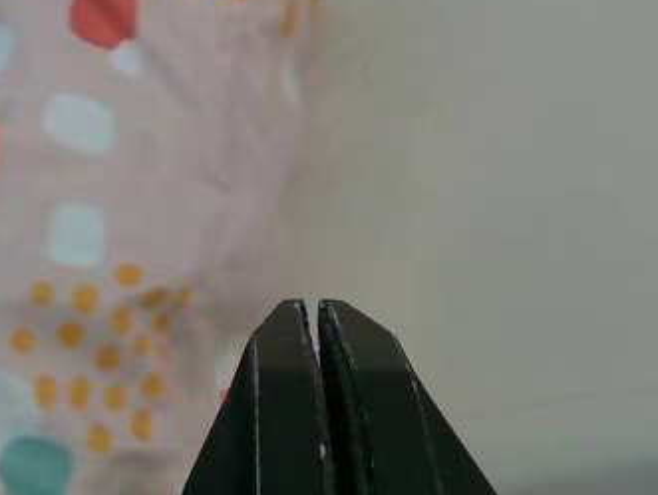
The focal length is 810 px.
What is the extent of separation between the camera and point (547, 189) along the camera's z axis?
0.316 m

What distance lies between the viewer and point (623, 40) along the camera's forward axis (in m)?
0.352

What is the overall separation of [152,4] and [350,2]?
0.128 meters

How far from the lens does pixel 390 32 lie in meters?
0.361

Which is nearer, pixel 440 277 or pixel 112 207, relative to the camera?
pixel 112 207

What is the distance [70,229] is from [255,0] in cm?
12.4

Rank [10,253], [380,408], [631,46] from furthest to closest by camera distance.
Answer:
[631,46] → [10,253] → [380,408]

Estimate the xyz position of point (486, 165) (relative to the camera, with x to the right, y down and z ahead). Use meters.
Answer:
(0.061, -0.032, 0.323)

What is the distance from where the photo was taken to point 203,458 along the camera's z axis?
82 millimetres

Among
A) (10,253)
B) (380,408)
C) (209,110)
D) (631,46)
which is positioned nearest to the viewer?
(380,408)

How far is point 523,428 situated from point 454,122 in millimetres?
124

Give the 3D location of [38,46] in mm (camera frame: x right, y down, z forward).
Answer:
(-95, -66, 251)

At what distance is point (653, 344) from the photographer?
0.945ft

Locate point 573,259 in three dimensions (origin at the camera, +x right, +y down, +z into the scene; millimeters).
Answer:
(88, 4, 302)

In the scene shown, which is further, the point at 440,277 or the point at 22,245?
the point at 440,277

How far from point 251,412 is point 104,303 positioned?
15.6cm

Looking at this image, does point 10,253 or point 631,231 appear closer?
point 10,253

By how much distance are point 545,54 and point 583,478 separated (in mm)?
172

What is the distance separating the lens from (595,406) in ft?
0.942

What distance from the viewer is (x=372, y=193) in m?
0.318

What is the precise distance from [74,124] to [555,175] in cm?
18.3

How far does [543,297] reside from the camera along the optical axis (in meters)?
0.298

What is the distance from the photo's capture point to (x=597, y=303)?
11.63 inches
